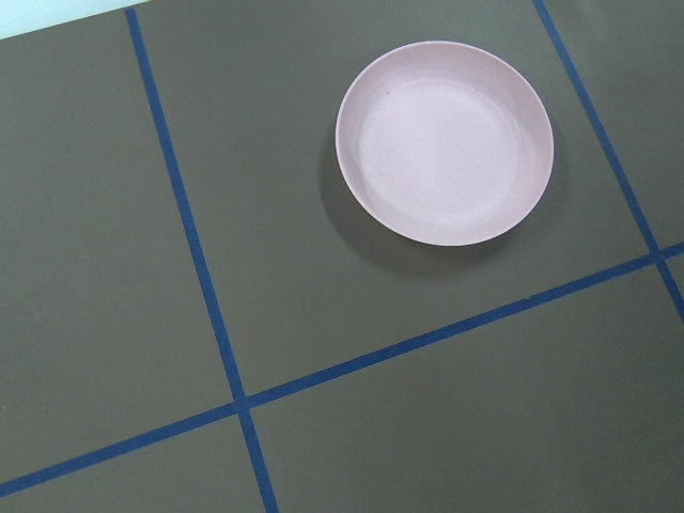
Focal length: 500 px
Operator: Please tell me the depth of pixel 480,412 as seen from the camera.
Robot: Approx. 43.0 centimetres.
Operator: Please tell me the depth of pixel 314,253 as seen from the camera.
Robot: Approx. 44.8 centimetres.
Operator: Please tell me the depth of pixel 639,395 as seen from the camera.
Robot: Approx. 44.0 centimetres.
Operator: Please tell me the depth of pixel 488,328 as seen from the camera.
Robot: Approx. 44.4 centimetres.
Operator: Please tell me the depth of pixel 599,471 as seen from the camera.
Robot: Approx. 42.5 centimetres.
